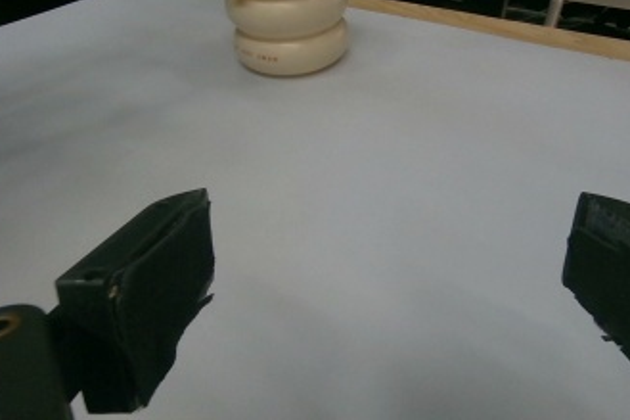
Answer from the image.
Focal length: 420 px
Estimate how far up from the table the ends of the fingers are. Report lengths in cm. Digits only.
8.6
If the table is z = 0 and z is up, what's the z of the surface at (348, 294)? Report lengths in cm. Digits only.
0.0
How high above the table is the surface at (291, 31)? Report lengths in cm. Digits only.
4.1
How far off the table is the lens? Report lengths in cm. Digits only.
16.7
